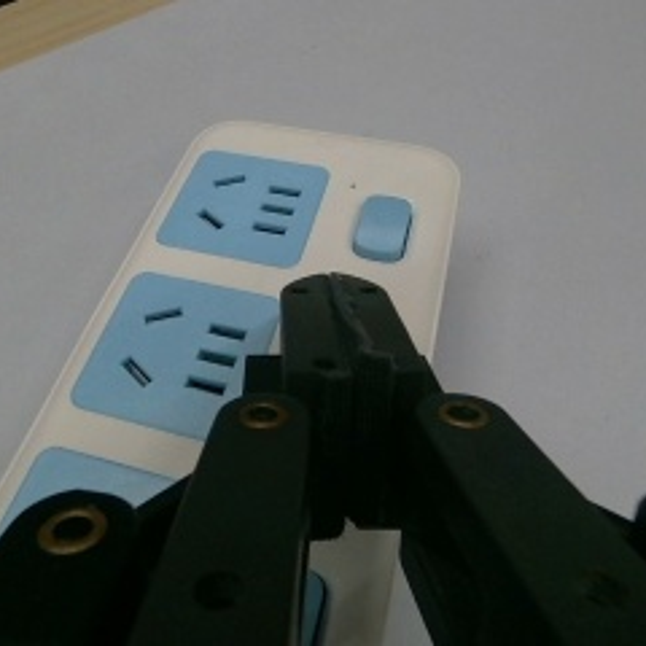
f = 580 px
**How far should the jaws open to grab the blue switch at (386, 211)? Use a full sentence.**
The real-world width of the blue switch at (386, 211) is close to 1.1 cm.

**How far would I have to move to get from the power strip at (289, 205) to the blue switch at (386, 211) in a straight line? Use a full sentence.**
distance from the power strip at (289, 205) to the blue switch at (386, 211) is roughly 2.3 cm

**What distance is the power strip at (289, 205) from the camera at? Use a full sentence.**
Measured from the camera, the power strip at (289, 205) is 13.8 cm away.

